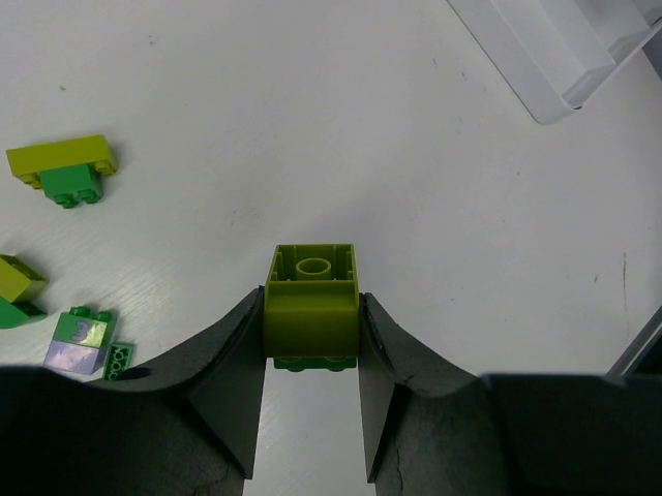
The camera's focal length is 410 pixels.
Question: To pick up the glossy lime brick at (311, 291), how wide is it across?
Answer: Around 3.0 centimetres across.

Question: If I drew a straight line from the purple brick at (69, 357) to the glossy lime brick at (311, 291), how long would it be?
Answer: About 23.6 centimetres.

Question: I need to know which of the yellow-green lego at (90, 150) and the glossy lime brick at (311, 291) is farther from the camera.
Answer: The yellow-green lego sits farther back.

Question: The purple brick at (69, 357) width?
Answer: It's about 1.9 centimetres across.

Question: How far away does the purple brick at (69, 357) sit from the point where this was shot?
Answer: About 28.0 centimetres from the camera.

